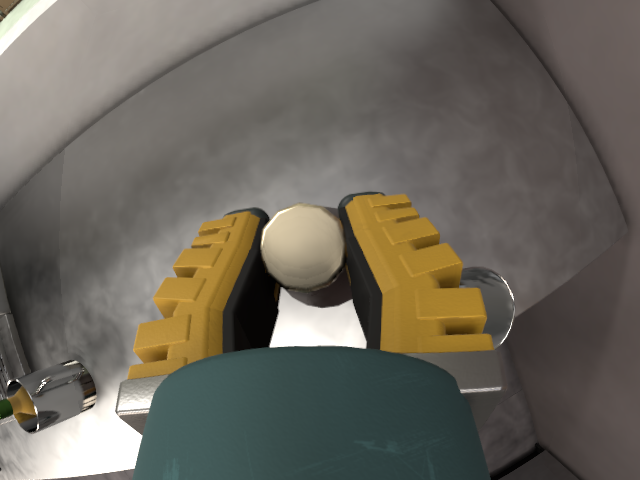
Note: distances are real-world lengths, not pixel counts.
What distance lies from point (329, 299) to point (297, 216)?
0.252 ft

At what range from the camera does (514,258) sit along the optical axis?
442mm

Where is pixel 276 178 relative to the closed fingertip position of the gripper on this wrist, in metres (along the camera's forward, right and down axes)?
(0.363, -0.060, -0.096)

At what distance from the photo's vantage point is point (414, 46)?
485 millimetres

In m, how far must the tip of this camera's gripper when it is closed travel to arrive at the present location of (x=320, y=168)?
0.375

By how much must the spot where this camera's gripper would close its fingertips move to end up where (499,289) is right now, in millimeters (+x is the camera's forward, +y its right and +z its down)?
(197, 195, 48)

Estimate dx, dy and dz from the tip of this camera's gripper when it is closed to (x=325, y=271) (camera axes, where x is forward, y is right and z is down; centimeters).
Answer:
(-1.7, 0.6, 0.5)

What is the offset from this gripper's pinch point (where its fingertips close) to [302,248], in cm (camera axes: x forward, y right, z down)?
(-1.6, -0.1, -0.2)

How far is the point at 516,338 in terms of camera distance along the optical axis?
117.5 cm

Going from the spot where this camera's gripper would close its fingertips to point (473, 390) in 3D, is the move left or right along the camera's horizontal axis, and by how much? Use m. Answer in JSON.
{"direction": "right", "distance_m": 0.031}

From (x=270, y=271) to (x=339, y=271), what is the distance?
0.071 ft

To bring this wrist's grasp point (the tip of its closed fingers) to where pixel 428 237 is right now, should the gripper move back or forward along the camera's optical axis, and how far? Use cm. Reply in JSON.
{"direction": "back", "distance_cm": 2.9}

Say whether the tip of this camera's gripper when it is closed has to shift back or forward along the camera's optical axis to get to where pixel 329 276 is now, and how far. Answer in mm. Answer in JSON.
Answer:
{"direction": "back", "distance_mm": 17}

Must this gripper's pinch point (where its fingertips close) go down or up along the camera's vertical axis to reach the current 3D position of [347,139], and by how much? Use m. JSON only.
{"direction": "up", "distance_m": 0.155}

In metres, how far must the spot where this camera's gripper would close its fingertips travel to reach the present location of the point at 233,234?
0.028

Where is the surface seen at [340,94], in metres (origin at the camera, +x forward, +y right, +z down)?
(0.486, 0.032, -0.228)

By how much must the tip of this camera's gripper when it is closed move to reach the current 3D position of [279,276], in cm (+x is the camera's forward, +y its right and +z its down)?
(-1.6, -0.9, 0.6)

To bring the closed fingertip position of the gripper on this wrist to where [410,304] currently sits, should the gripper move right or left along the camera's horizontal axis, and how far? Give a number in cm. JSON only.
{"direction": "right", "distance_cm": 2.4}

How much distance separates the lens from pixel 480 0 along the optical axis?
0.486 m
